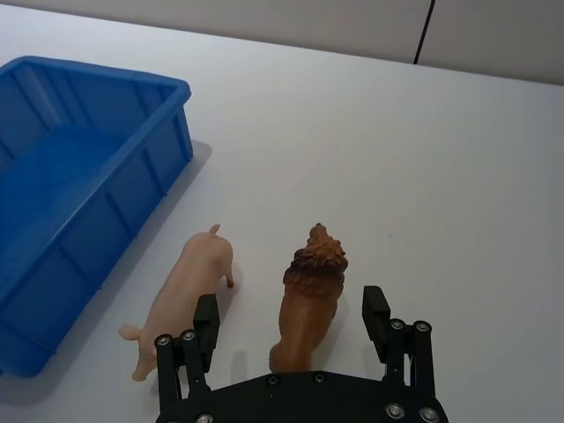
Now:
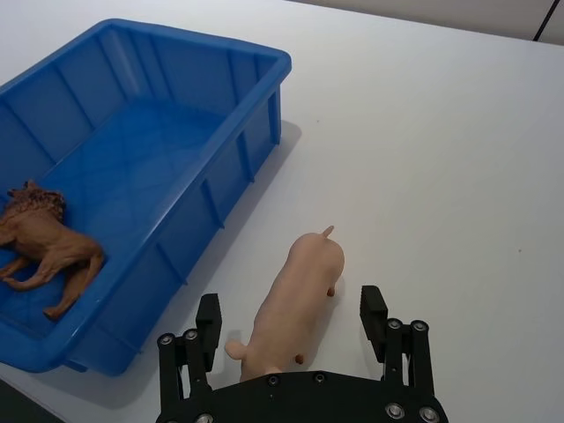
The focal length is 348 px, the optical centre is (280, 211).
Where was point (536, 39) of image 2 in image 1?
[415, 62]
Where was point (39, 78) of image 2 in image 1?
out of view
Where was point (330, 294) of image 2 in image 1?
[229, 286]
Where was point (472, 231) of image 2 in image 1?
[353, 222]
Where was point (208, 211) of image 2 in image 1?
[118, 223]
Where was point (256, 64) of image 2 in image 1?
[161, 93]
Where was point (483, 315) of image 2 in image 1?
[358, 289]
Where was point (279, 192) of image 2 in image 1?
[190, 203]
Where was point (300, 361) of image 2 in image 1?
hidden
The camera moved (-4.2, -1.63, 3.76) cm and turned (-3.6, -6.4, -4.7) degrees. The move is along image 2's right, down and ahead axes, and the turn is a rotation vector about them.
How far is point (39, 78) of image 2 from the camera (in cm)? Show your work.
In image 1: out of view, so can't triangulate
Depth by eye ≈ 25.6 cm
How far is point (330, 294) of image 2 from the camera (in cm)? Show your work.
In image 1: (229, 286)
Lens distortion: small
Without the rotation = (229, 286) rotated by (3.6, 6.4, 4.7) degrees = (264, 260)
Shift in x = 264 - 330 = -66 px
Pixels from centre = 264 - 280 = -16 px
Depth = (focal length × move right - pixels from centre × move ahead) / shift = (348 × (-4.2) - (-16) × 3.76) / (-66) = (-1461.6 - (-60.16)) / (-66) = -1401.44 / (-66) = 21.2 cm
